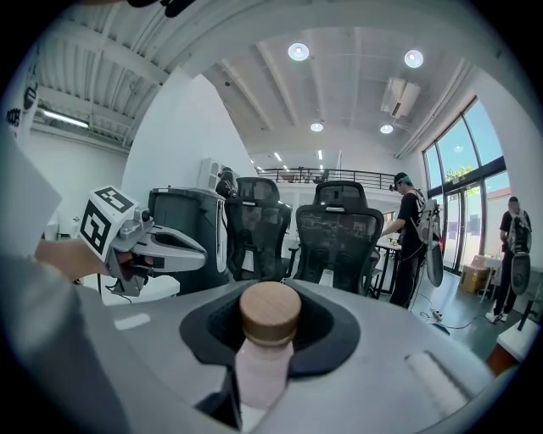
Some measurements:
Prompt: Am I right that the spot at pixel (340, 106) is closer to the camera than the spot at pixel (195, 238), or not?
Response: No.

Prompt: Can you tell how far the spot at pixel (201, 158) is from the camera?
Response: It's roughly 216 cm from the lens.

Prompt: How far does the camera sit from the spot at pixel (332, 157)?
Response: Roughly 520 cm.

Prompt: Can you tell how far the spot at pixel (361, 212) is from the camera?
Response: The spot at pixel (361, 212) sits about 58 cm away.

Prompt: Would you say the spot at pixel (305, 178) lies more than 250 cm from where the camera is?
Response: Yes.

